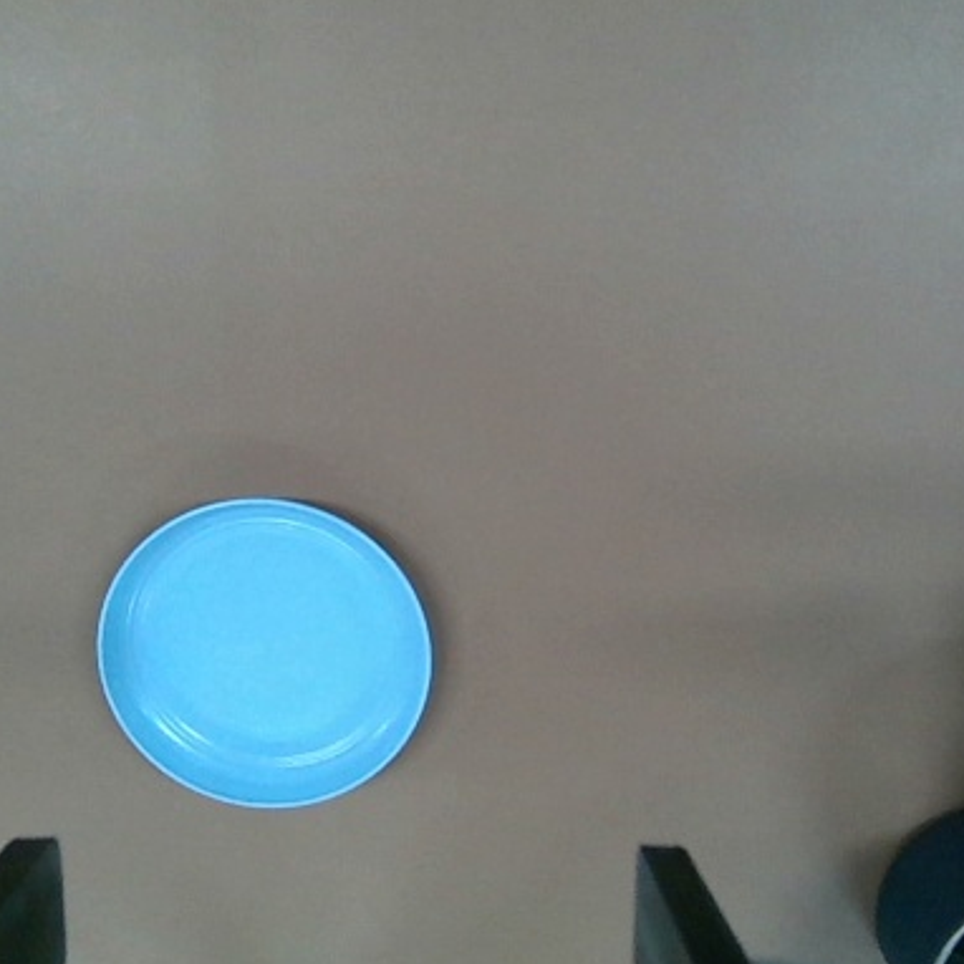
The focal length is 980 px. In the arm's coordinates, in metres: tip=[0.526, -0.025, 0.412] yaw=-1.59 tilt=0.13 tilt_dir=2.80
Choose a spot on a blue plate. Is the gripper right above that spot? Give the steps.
Blue plate: at (261, 637)
Going straight down, the gripper lands at: (425, 446)
Gap right in the picture ≈ -0.102 m
Gap up in the picture ≈ -0.117 m
Picture right, in the arm's axes = (cos(yaw), sin(yaw)) = (cos(-1.59), sin(-1.59)) = (-0.019, -1.000)
Picture up, in the arm's axes = (-sin(yaw), cos(yaw)) = (1.000, -0.019)
Move = gap right · picture right + gap up · picture up = -0.102 · (-0.019, -1.000) + (-0.117) · (1.000, -0.019) = (-0.115, 0.104) m
Target = tip + move = (0.526, -0.025) + (-0.115, 0.104) = (0.411, 0.079) m
Distance to move = √((-0.115)² + 0.104²) = 0.155 m
Lined up (within 0.02 m)? 0.155 ≥ 0.02, so no
